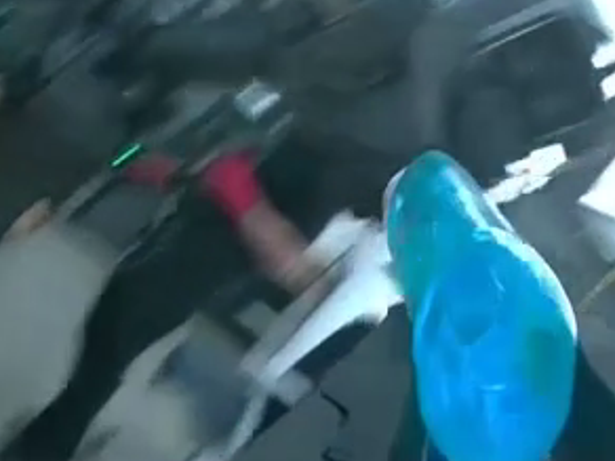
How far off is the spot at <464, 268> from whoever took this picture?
Around 8.4 cm.
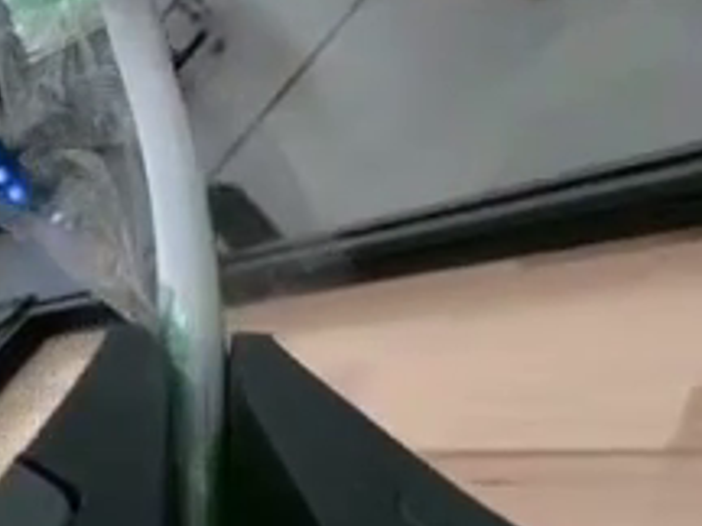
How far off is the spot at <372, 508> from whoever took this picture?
Around 7.2 cm.
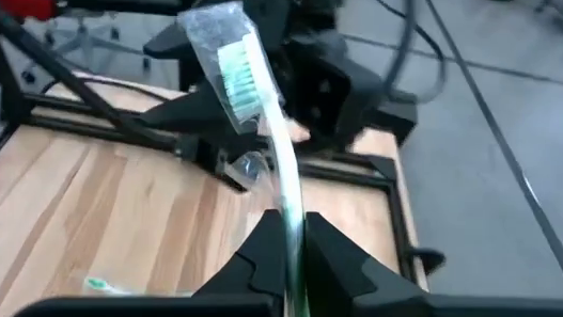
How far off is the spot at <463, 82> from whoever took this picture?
Around 293.9 cm.
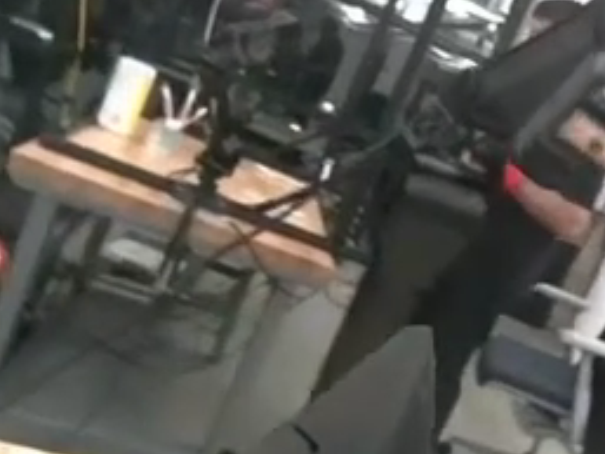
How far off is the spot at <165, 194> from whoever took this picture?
Around 193.0 cm.
